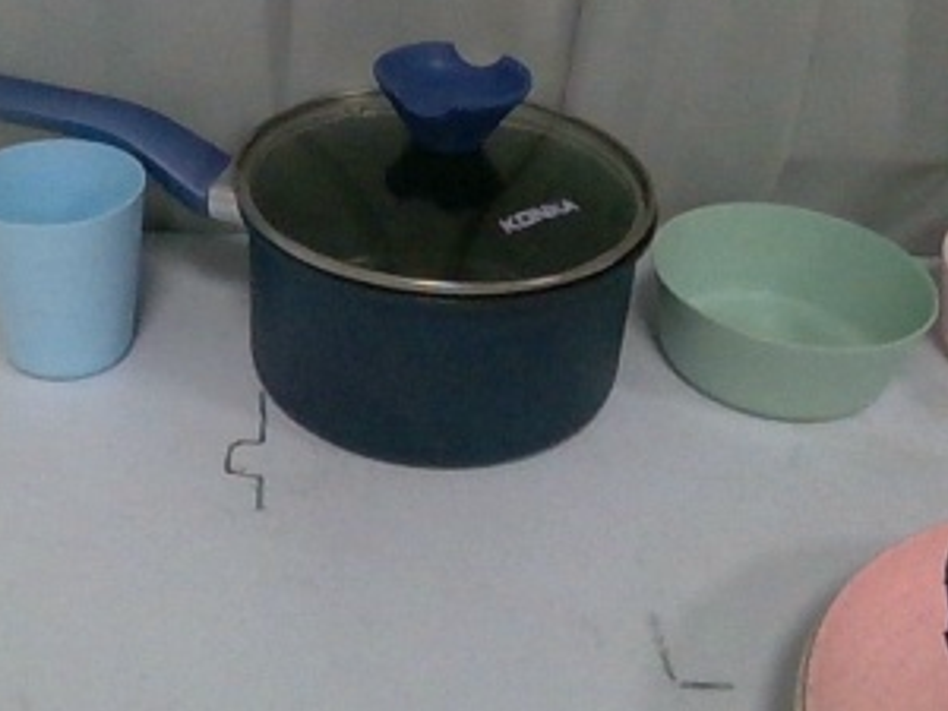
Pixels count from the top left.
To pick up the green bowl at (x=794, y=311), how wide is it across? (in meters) Looks like 0.117 m.
